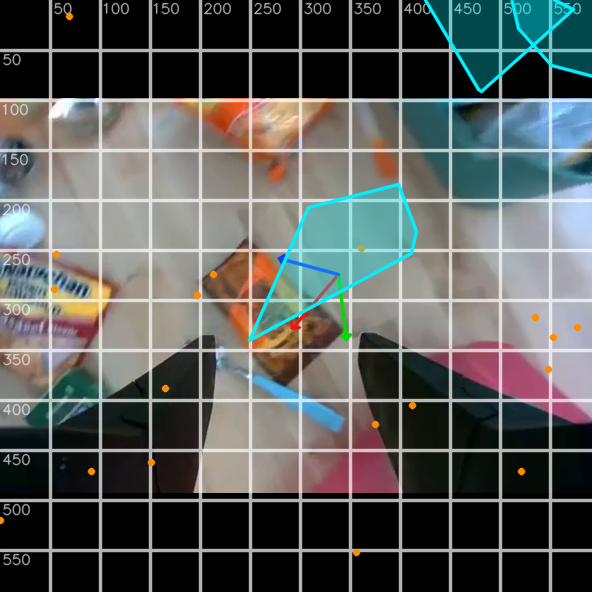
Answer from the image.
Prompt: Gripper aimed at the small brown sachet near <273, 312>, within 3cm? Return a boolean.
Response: false

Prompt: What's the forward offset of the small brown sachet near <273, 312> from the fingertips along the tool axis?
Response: 19.8cm

